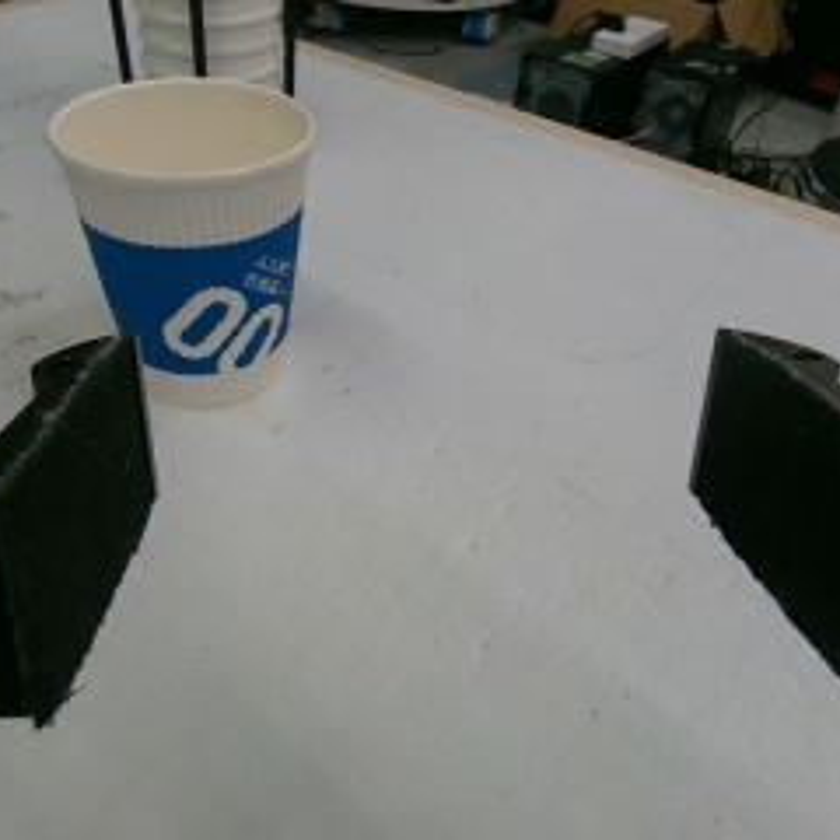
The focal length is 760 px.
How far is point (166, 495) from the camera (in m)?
0.240
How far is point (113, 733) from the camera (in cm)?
18.3
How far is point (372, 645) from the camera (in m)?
0.204
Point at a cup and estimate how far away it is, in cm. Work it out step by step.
Position in the image: (180, 148)
Opposite edges: (182, 78), (182, 404)
Size in the image = 404 - 78 = 326 px
True size ~ 11.0 cm
Distance from the camera = focal length * true size / size in the image = 760 * 11.0 / 326 = 25.6 cm
